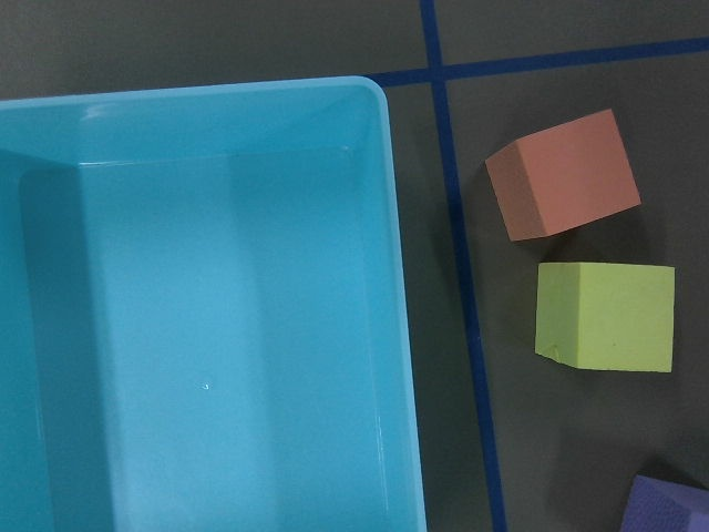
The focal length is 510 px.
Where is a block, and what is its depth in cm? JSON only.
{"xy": [562, 177], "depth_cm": 31.0}
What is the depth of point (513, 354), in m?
0.368
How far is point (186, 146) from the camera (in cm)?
32.7
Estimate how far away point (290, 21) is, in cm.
35.3
